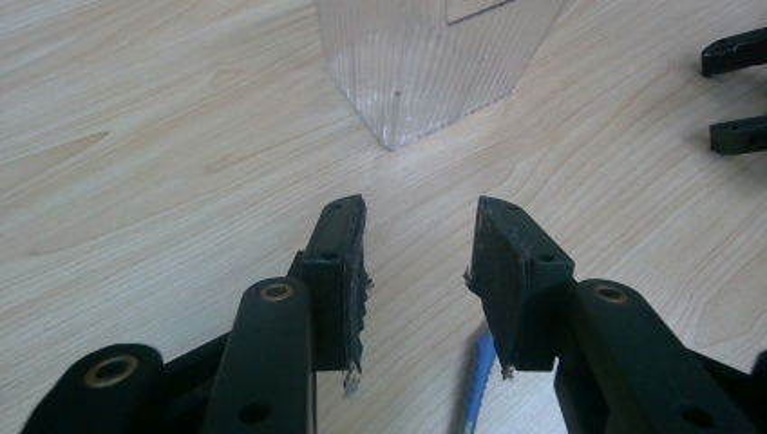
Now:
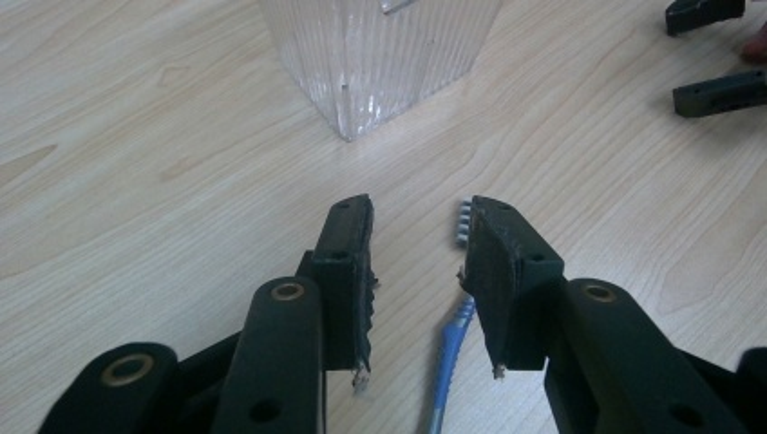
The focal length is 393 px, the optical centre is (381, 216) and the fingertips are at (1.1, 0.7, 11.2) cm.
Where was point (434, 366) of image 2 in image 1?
[466, 378]
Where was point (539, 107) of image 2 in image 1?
[577, 133]
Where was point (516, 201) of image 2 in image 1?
[552, 221]
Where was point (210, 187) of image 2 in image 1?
[252, 183]
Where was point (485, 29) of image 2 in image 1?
[530, 55]
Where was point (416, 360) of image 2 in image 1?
[447, 372]
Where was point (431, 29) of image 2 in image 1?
[484, 46]
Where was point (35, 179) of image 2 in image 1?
[85, 162]
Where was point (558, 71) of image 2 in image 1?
[595, 101]
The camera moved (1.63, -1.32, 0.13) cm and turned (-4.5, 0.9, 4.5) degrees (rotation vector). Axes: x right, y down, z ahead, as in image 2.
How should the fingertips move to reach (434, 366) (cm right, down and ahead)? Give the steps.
In image 1: (466, 378)
Lens distortion: small
Without the rotation = (466, 378) rotated by (4.5, -0.9, -4.5) degrees = (468, 336)
Shift in x = 468 - 434 = 34 px
Pixels from centre = 468 - 381 = 87 px
Depth = (focal length × move right - pixels from centre × move ahead) / shift = (393 × 1.63 - 87 × 0.13) / 34 = (640.59 - 11.31) / 34 = 629.28 / 34 = 18.5 cm
Right of the camera = (x - centre x) × depth / focal length = (434 - 381) × 18.5 / 393 = 2.5 cm
Down from the camera = (y - centre y) × depth / focal length = (366 - 216) × 18.5 / 393 = 7.1 cm
From the fingertips = (right, down, depth) - fingertips = (2.5, 7.1, 18.5) - (1.1, 0.7, 11.2) = (1.4, 6.4, 7.3) cm
Between the fingers? no
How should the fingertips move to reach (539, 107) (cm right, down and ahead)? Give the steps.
In image 1: (577, 133)
Lens distortion: small
Without the rotation = (577, 133) rotated by (4.5, -0.9, -4.5) degrees = (565, 86)
Shift in x = 565 - 539 = 26 px
Pixels from centre = 565 - 381 = 184 px
Depth = (focal length × move right - pixels from centre × move ahead) / shift = (393 × 1.63 - 184 × 0.13) / 26 = (640.59 - 23.92) / 26 = 616.67 / 26 = 23.7 cm
Right of the camera = (x - centre x) × depth / focal length = (539 - 381) × 23.7 / 393 = 9.5 cm
Down from the camera = (y - centre y) × depth / focal length = (107 - 216) × 23.7 / 393 = -6.6 cm
From the fingertips = (right, down, depth) - fingertips = (9.5, -6.6, 23.7) - (1.1, 0.7, 11.2) = (8.4, -7.3, 12.5) cm
Between the fingers? no
